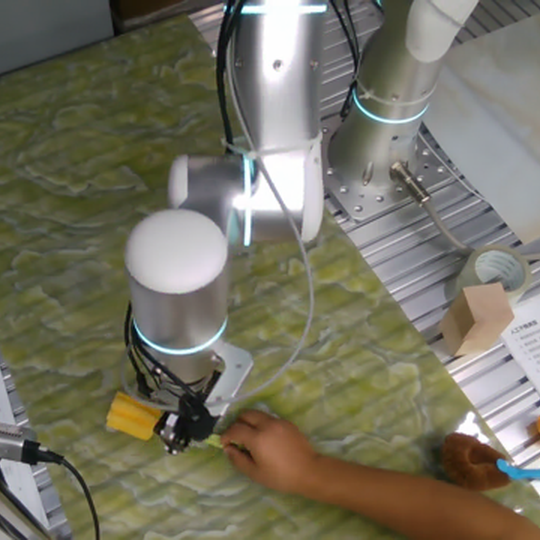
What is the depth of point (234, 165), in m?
0.72
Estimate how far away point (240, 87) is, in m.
0.68
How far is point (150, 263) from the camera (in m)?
0.59
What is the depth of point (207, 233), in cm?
60.1
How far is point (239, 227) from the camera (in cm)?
69.9
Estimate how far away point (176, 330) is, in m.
0.67
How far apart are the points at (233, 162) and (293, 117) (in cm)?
8.0
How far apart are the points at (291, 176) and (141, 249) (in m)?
0.20
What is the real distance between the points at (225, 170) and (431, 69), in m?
0.48
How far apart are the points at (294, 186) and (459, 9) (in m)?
0.43
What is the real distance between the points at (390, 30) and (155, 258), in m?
0.60
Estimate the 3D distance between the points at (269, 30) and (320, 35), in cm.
5.8
